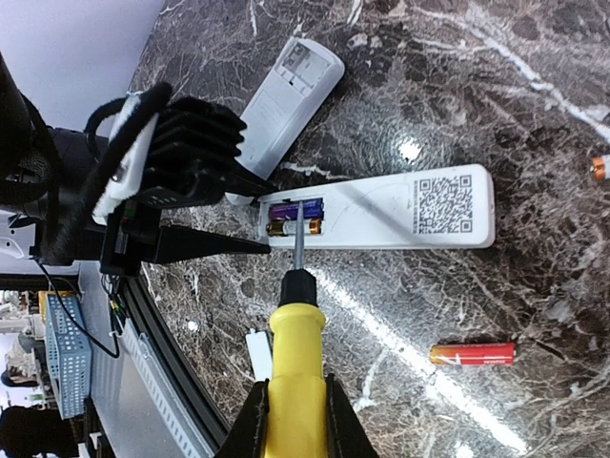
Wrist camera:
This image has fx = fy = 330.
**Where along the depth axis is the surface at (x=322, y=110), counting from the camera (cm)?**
21.3 cm

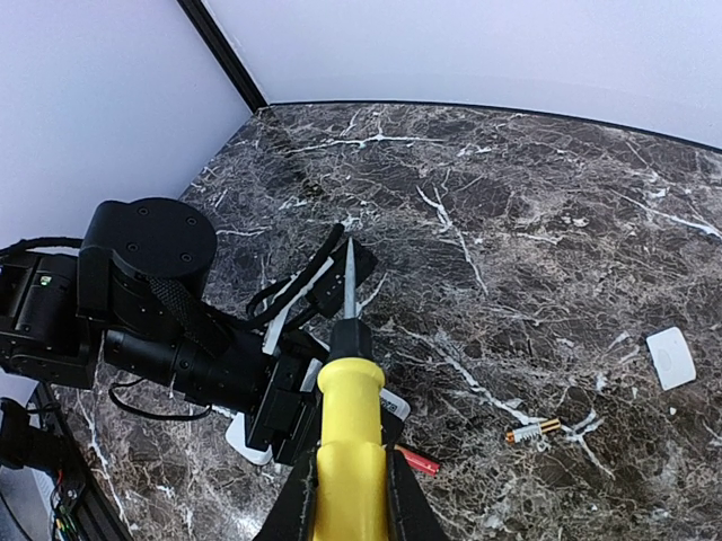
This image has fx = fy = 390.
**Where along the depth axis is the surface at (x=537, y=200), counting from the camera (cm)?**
37.5 cm

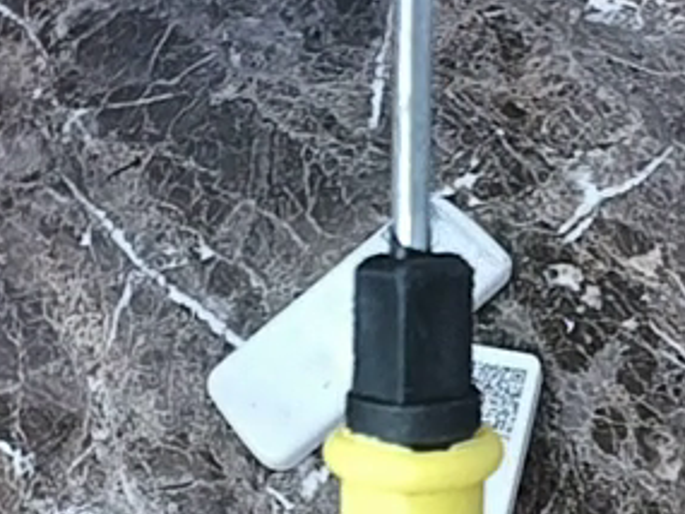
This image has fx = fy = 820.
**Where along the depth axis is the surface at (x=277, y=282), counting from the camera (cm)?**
37.4 cm

